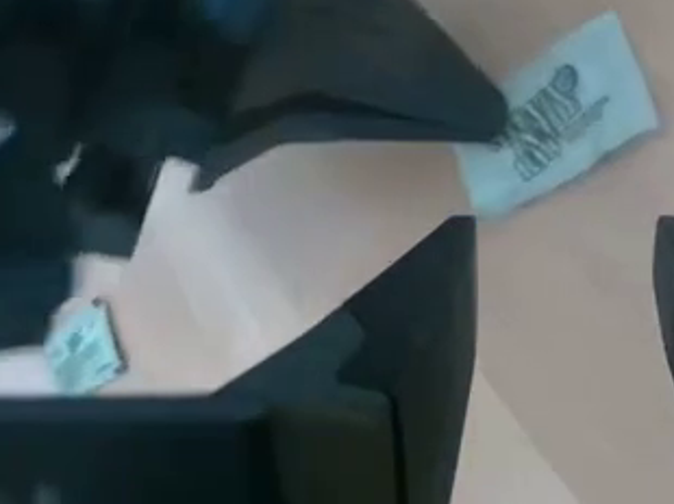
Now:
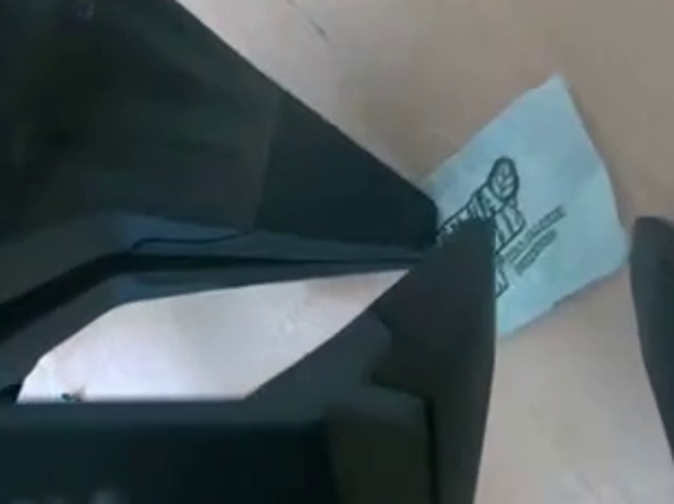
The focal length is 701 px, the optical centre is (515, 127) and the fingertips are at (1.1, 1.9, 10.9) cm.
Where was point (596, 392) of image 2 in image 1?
[622, 232]
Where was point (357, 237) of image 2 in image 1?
[452, 119]
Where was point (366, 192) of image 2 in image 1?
[463, 90]
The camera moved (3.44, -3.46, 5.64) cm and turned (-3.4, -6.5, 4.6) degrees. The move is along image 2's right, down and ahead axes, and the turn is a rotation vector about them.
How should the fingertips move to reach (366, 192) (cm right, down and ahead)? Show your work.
In image 1: (463, 90)
Lens distortion: small
Corrected for the turn = (463, 90) rotated by (3.4, 6.5, -4.6) degrees = (538, 49)
Parallax in x = 538 - 366 = 172 px
Pixels from centre = 538 - 515 = 23 px
Depth = (focal length × move right - pixels from centre × move ahead) / parallax = (701 × 3.44 - 23 × 5.64) / 172 = (2411.44 - 129.72) / 172 = 2281.72 / 172 = 13.3 cm
Right of the camera = (x - centre x) × depth / focal length = (366 - 515) × 13.3 / 701 = -2.8 cm
Down from the camera = (y - centre y) × depth / focal length = (192 - 127) × 13.3 / 701 = 1.2 cm
From the fingertips = (right, down, depth) - fingertips = (-2.8, 1.2, 13.3) - (1.1, 1.9, 10.9) = (-3.9, -0.7, 2.4) cm
Between the fingers? no
